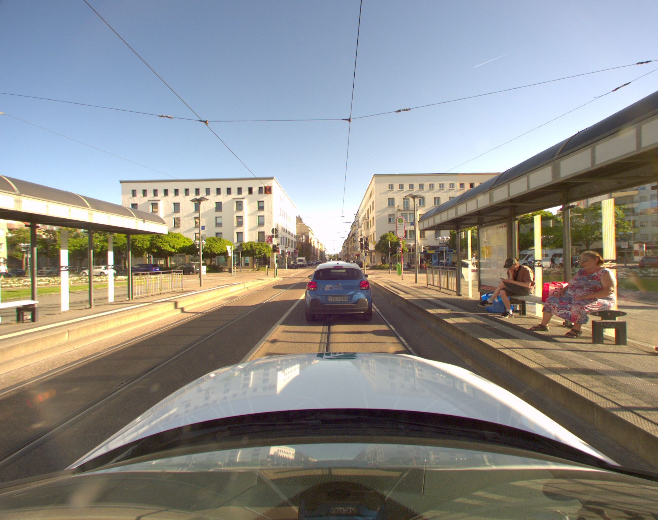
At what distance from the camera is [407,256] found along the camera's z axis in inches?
1892

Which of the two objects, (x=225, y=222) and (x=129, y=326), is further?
(x=225, y=222)

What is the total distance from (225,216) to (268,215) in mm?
8440

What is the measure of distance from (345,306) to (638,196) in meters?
84.5

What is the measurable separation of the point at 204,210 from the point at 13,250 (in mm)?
35048

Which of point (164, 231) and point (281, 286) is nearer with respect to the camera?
point (164, 231)

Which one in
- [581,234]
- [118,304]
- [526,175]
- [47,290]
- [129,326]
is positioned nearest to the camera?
[526,175]

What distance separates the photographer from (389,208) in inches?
1899

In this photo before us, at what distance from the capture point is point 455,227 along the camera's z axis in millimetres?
8385

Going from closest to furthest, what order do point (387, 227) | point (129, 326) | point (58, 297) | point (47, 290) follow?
point (129, 326), point (58, 297), point (47, 290), point (387, 227)

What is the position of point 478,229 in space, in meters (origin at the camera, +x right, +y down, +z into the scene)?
(4.12, -0.81, 6.99)

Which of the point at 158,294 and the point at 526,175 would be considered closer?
the point at 526,175

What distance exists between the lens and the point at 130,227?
6.97 metres

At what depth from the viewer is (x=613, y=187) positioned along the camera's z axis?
12.2 feet

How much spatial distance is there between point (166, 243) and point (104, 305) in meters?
33.7

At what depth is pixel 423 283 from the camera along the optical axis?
1274cm

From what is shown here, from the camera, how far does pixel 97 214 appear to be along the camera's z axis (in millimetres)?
5945

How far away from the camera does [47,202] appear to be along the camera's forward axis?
4.89 metres

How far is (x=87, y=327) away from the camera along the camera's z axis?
4.94 m

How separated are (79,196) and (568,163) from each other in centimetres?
932

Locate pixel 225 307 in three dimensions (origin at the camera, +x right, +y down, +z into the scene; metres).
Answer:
(-3.66, 1.64, 8.37)

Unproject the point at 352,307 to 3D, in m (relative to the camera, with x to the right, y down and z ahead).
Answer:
(0.46, 1.14, 5.82)

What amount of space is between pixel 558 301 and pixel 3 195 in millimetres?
9492
